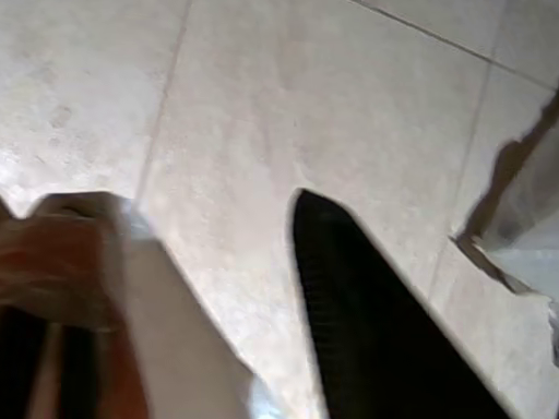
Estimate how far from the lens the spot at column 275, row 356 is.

58.6 cm

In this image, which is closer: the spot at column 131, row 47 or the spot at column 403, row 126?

The spot at column 131, row 47

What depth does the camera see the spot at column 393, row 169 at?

56.1 cm

